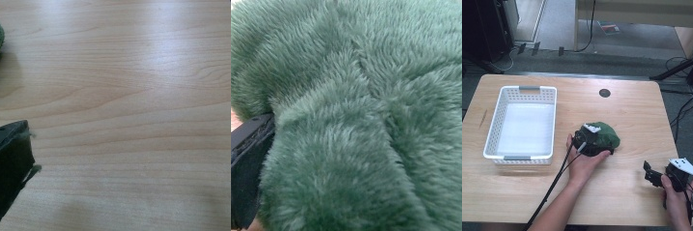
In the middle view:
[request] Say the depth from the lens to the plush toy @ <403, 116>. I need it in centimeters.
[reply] Its depth is about 5.3 cm.
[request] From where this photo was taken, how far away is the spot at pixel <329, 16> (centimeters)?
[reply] Somewhere near 7.0 cm.
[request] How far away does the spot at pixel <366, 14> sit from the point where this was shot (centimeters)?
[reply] 6.7 cm from the camera.
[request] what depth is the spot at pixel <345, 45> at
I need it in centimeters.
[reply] About 6.6 cm.
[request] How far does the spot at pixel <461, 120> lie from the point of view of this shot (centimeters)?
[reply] The spot at pixel <461, 120> sits about 4.9 cm away.
